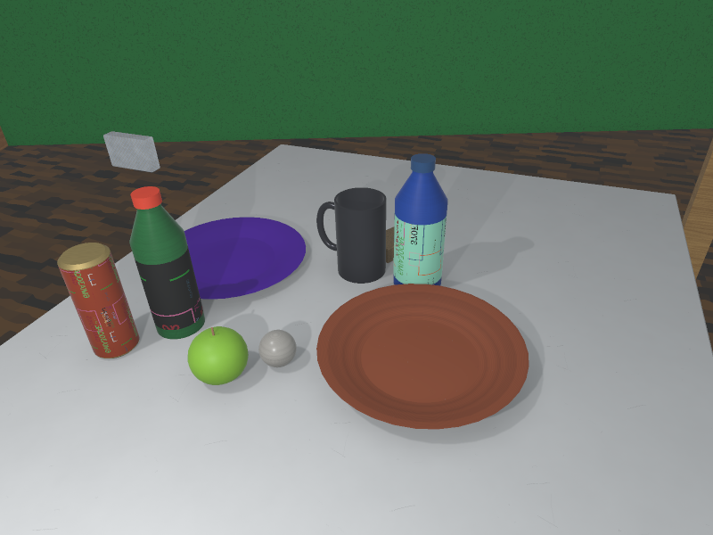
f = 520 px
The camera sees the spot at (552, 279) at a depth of 73 cm.
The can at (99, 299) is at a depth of 57 cm.
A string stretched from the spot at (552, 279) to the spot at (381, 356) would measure 29 cm.
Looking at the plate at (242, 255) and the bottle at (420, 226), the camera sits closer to the bottle.
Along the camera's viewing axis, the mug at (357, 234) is 69 cm out.
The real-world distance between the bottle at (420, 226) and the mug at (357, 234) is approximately 9 cm.
